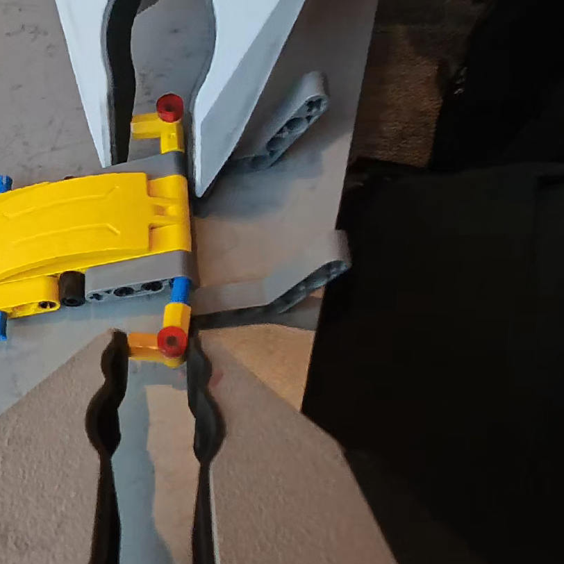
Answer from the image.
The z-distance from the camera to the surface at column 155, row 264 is 0.15 m.
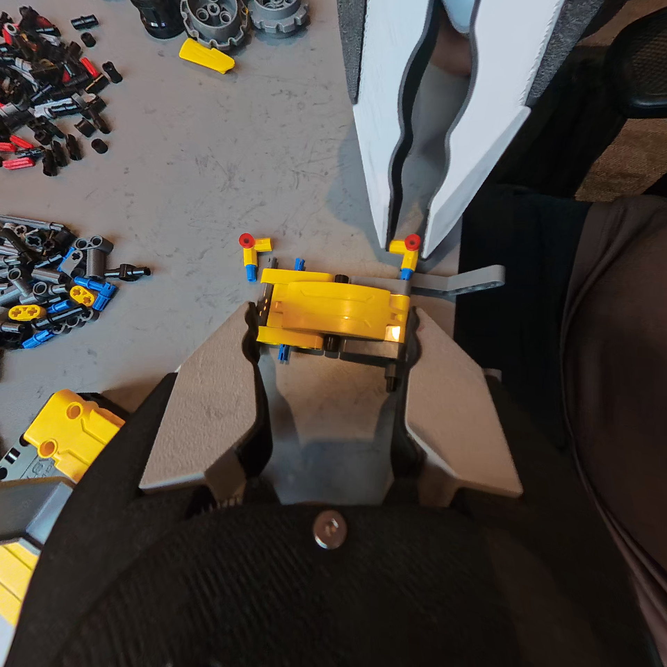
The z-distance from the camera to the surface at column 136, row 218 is 0.17 m.
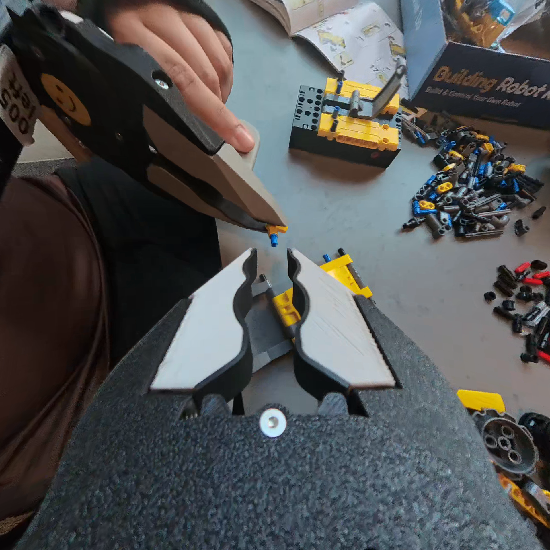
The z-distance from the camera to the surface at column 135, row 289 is 0.27 m.
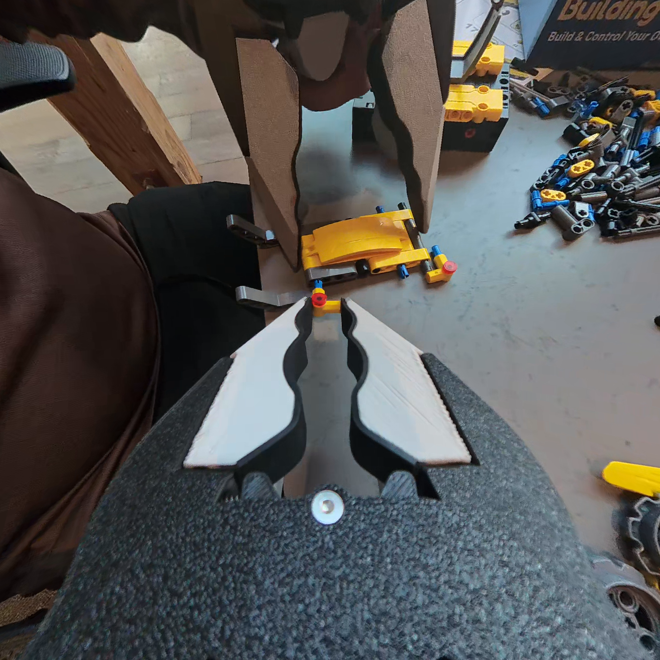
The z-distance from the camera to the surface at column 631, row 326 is 0.16 m.
